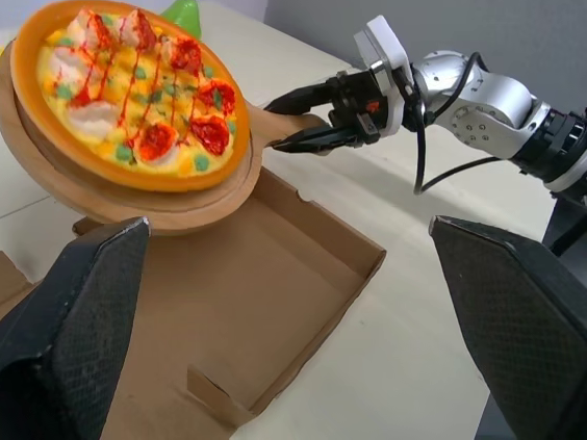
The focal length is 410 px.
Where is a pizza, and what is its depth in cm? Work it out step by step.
Pixel: (132, 85)
Opposite edges: (43, 45), (235, 142)
Size in the image = sqrt((235 - 43)^2 + (142 - 45)^2) = 215 px
Actual size ≈ 14.3 cm
Distance = focal length * actual size / size in the image = 410 * 14.3 / 215 = 27.3 cm
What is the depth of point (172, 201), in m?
0.271
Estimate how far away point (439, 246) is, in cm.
9.8
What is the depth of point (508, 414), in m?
0.073
